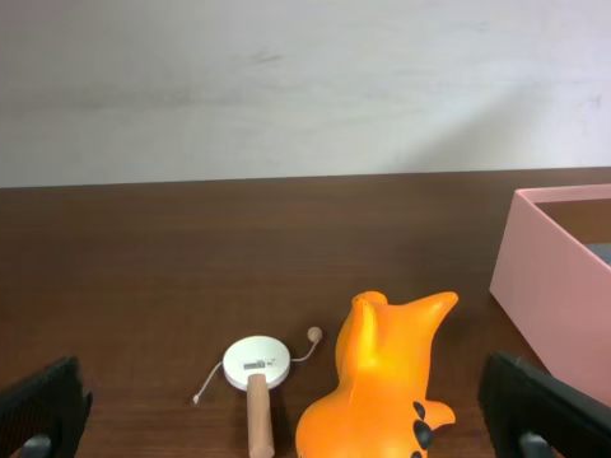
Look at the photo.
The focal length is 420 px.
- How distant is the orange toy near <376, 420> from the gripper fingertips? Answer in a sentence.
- The straight-line distance between the gripper tips and the orange toy near <376, 420> is 134 millimetres.
